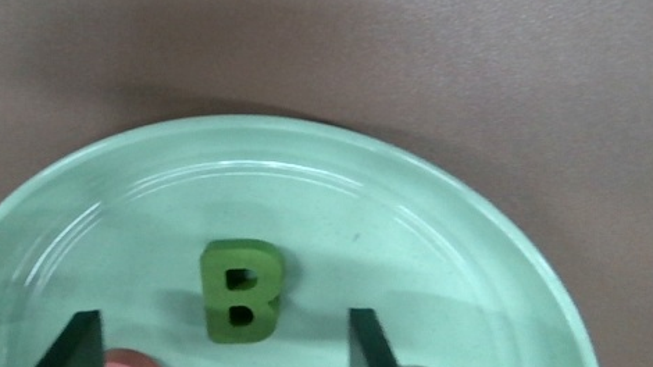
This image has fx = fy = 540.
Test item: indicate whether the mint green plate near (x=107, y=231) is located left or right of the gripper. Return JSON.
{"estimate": "left"}
